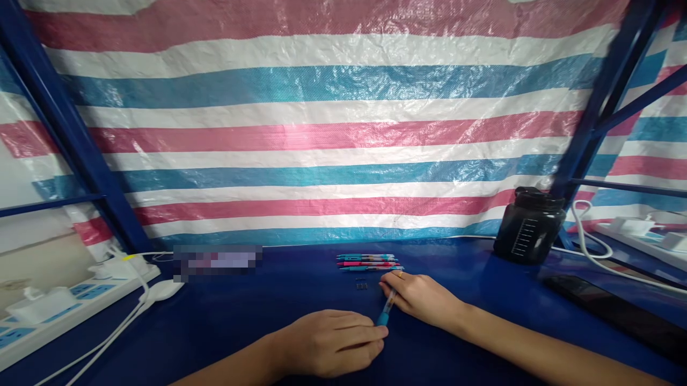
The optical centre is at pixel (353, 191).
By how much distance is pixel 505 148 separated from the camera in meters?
0.424

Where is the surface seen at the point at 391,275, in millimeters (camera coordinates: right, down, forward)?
(64, 188, 288)

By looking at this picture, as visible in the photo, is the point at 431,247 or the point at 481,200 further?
the point at 431,247

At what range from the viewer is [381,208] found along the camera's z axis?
530 mm

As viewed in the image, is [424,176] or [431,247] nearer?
[424,176]

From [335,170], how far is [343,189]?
8.4 cm

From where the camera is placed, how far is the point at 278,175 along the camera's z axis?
18.87 inches

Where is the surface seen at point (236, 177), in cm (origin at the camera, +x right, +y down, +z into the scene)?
(-34.1, -5.1, 50.2)

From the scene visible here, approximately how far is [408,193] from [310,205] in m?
0.302

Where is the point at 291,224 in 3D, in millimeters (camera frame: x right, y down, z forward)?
(-199, 145, 558)

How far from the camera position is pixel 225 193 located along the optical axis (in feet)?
1.664

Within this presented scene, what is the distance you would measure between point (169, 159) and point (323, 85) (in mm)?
470

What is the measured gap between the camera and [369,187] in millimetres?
507

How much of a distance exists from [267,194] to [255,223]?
0.143 meters

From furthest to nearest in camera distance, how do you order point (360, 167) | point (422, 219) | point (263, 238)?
point (263, 238), point (422, 219), point (360, 167)

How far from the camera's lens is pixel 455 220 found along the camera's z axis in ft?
1.690

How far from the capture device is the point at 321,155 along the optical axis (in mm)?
438

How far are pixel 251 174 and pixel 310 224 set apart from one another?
0.268 m

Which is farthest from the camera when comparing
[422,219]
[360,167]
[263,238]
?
[263,238]

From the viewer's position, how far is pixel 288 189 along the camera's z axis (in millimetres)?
506

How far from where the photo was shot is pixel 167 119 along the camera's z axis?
0.426 meters

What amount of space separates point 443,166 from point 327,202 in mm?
360

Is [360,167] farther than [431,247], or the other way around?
[431,247]
